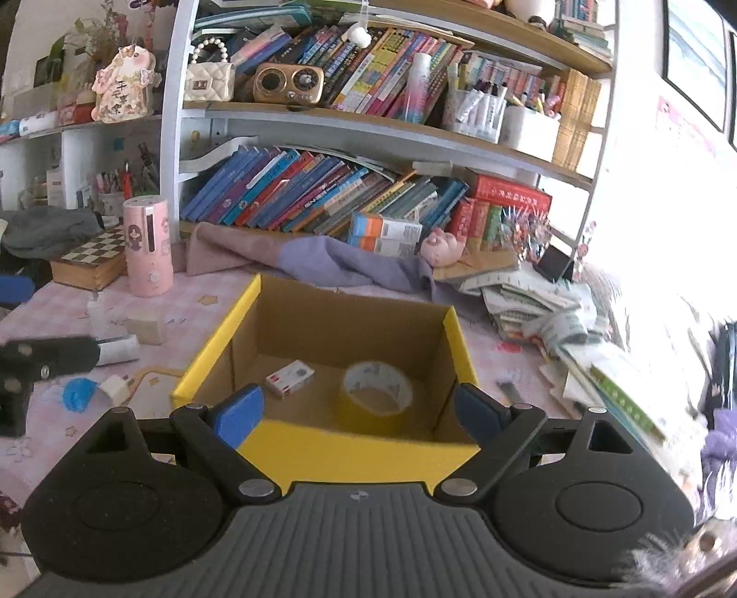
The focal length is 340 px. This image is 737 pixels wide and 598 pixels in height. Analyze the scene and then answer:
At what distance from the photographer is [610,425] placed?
67mm

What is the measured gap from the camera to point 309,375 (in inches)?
16.11

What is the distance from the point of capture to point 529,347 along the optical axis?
1.872ft

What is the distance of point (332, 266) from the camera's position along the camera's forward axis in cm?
66.6

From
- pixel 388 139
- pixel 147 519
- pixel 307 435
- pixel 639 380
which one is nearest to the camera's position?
pixel 147 519

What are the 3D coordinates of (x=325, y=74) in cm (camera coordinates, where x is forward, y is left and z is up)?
(60.3, 6.6, 48.9)

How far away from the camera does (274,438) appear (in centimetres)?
22.1

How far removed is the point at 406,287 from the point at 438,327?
0.933 ft

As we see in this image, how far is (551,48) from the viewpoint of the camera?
1.661ft

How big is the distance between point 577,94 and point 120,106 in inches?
40.59

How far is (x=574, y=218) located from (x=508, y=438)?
3.028 feet

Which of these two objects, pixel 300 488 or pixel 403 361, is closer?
pixel 300 488

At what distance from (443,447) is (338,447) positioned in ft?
0.24

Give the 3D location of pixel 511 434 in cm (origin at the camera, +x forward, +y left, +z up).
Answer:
(7.3, -3.7, -3.1)

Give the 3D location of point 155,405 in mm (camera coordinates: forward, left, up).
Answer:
(335, 230, -113)

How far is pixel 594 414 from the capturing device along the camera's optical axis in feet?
0.24

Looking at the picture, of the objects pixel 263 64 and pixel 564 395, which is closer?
pixel 564 395

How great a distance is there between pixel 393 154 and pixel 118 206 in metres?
0.78

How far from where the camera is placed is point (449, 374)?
0.35m

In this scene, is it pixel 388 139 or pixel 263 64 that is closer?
pixel 263 64

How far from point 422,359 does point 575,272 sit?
517 millimetres

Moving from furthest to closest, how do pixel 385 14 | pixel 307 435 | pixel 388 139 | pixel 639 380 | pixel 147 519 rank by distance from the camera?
pixel 388 139, pixel 385 14, pixel 639 380, pixel 307 435, pixel 147 519

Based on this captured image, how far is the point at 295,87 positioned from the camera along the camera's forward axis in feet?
1.85
